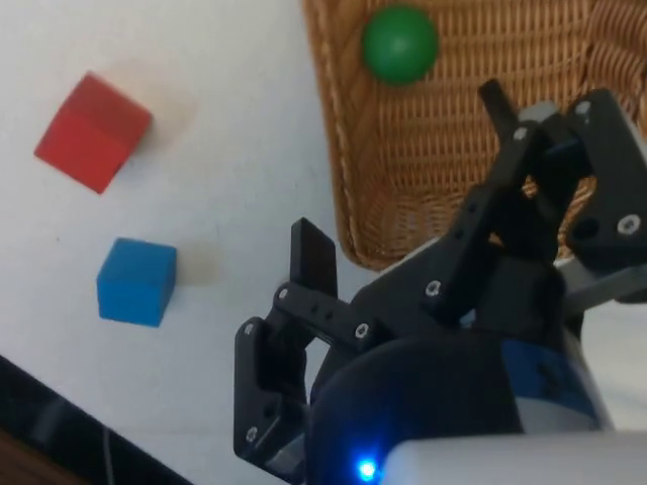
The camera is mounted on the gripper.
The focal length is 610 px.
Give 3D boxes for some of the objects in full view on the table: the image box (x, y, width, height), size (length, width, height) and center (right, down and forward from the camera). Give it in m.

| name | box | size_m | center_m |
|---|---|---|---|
| red cube | [35, 74, 117, 119] | [0.049, 0.047, 0.049] | [-0.152, -0.075, 0.419] |
| blue cube | [97, 238, 80, 89] | [0.053, 0.046, 0.050] | [-0.150, 0.031, 0.509] |

